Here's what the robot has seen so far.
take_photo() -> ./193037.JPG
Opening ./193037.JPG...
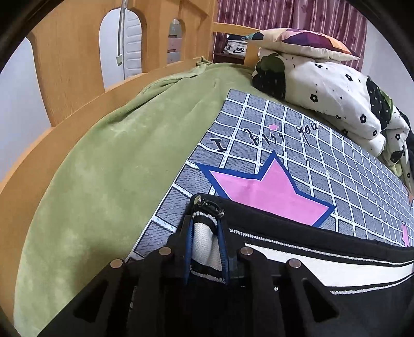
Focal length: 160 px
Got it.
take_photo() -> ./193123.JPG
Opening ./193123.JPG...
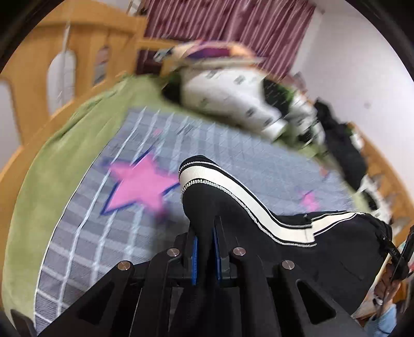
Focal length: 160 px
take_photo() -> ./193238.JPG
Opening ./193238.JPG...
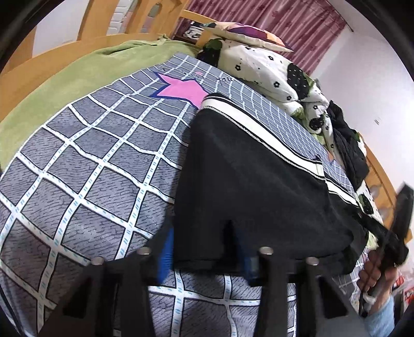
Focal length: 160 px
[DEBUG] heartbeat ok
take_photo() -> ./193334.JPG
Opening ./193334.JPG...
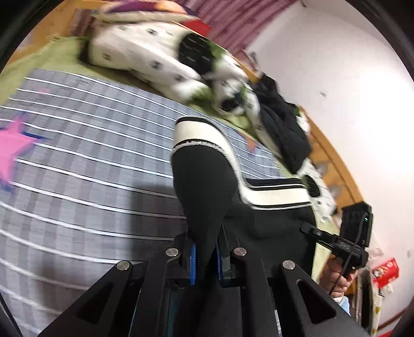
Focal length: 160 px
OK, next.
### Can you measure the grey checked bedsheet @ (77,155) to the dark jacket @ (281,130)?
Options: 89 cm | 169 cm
89 cm

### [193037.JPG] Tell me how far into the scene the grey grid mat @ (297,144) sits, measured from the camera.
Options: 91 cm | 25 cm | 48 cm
25 cm

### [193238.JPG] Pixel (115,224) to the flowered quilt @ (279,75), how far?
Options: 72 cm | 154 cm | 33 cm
72 cm

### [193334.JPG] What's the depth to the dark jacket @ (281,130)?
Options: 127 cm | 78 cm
78 cm

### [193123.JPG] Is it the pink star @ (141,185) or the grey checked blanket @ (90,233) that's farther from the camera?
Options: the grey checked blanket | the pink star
the pink star

